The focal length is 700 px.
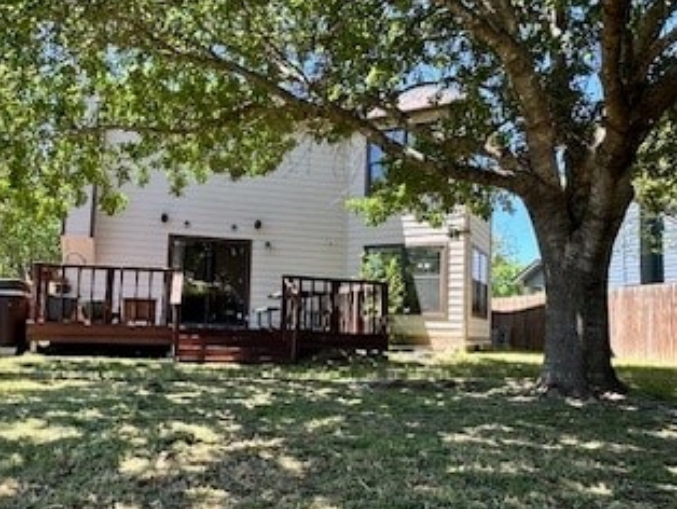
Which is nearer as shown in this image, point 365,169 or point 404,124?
point 404,124

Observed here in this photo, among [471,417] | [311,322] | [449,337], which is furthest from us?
[449,337]

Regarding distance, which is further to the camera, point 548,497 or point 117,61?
point 117,61

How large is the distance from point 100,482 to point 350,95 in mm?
5922

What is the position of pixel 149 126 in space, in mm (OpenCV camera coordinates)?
(-2360, -1590, 8617)

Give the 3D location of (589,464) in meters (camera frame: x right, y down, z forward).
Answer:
(1.44, 1.23, 4.27)

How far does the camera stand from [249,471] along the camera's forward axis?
3.80m

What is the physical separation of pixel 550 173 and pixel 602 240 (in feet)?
2.78

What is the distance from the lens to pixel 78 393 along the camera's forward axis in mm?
6423

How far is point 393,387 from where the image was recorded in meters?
7.68

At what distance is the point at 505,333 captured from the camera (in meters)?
20.4

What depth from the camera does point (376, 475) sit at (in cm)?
380

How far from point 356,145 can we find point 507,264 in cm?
3159

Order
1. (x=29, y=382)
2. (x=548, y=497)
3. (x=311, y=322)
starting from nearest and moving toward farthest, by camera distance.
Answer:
(x=548, y=497) → (x=29, y=382) → (x=311, y=322)

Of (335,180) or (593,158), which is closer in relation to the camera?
(593,158)

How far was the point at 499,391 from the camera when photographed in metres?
7.57

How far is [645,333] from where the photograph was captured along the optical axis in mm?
16822

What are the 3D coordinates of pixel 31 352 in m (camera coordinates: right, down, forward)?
(-5.04, 1.61, 10.97)

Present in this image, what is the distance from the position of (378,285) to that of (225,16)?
514cm

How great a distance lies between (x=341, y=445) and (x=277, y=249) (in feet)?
36.1

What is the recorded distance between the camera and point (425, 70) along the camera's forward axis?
30.8ft

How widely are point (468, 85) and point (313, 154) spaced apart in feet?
25.3

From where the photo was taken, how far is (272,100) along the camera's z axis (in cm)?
843
